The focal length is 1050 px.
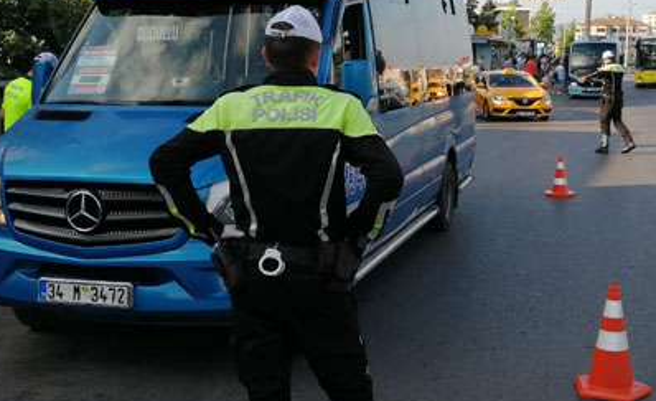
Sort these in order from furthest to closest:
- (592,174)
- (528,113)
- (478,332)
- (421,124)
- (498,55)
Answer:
(498,55), (528,113), (592,174), (421,124), (478,332)

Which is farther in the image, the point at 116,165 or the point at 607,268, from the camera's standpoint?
the point at 607,268

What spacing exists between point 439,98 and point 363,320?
10.3 feet

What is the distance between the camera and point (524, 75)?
30.3 metres

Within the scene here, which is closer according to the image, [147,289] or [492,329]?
[147,289]

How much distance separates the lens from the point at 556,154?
1916cm

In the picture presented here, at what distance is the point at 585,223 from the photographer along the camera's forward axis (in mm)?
11172

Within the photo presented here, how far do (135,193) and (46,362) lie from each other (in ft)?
4.04

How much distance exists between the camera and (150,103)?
21.0 feet

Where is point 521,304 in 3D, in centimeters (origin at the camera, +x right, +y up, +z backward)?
(138, -74, -747)

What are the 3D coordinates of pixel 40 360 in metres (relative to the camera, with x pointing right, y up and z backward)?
(-1.66, -0.92, -6.00)

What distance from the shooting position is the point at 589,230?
10738 mm

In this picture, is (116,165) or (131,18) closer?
(116,165)

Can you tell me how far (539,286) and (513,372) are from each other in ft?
7.63

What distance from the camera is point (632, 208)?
40.4 feet

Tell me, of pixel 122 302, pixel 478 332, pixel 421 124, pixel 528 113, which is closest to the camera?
pixel 122 302

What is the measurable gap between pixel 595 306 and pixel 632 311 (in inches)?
10.4

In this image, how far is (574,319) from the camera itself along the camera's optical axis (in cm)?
705

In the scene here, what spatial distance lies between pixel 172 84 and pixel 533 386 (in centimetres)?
282

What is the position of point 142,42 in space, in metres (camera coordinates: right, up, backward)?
(-1.18, 1.01, -6.75)

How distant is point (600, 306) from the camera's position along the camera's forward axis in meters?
7.42

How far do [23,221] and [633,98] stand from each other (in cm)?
4298

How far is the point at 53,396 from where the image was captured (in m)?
5.37
